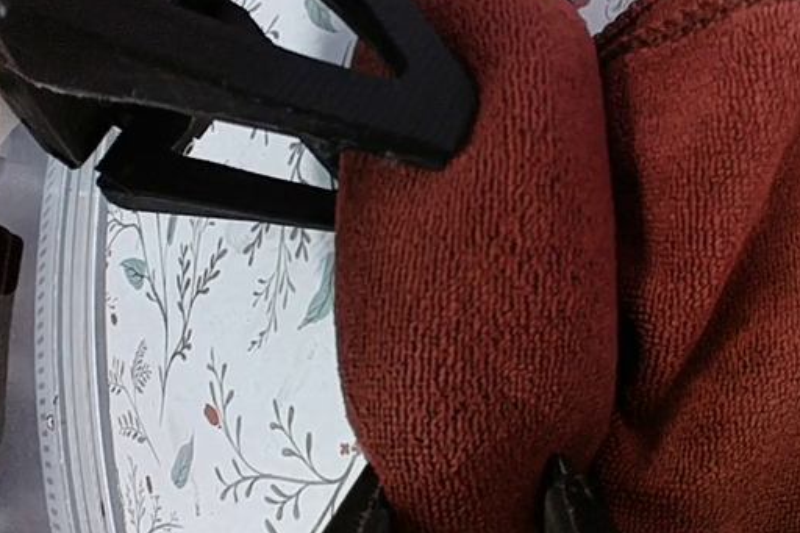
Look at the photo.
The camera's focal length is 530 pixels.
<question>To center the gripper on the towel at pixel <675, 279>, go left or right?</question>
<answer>Relative to my fingers, the towel at pixel <675, 279> is on my right.</answer>
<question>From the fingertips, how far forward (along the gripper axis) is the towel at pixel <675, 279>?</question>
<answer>Projected onto the approach axis, the distance from the fingertips to the towel at pixel <675, 279> comes to 0.6 inches.</answer>
